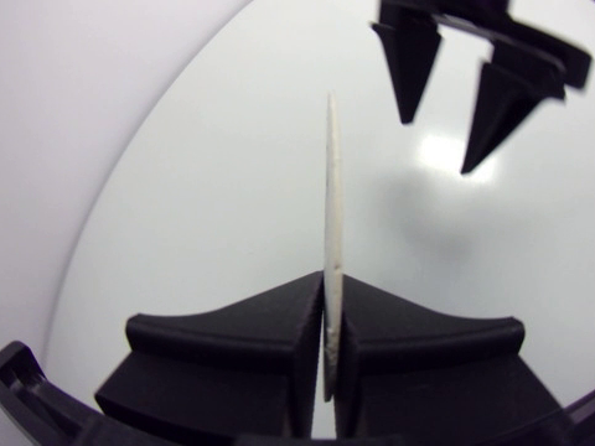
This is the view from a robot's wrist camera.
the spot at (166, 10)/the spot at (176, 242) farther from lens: the spot at (166, 10)
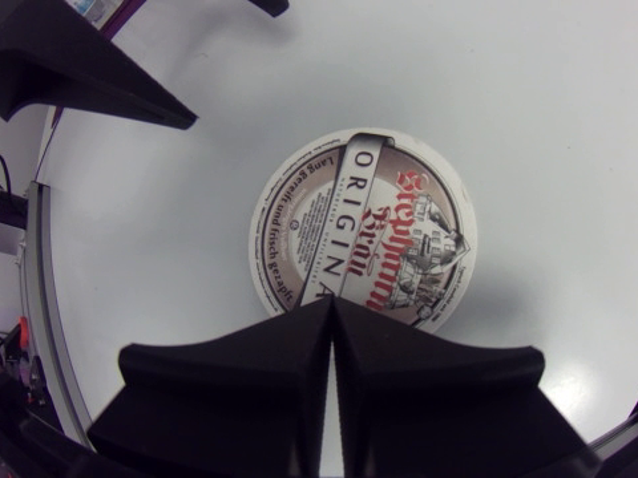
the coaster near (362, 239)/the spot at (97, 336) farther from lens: the spot at (97, 336)
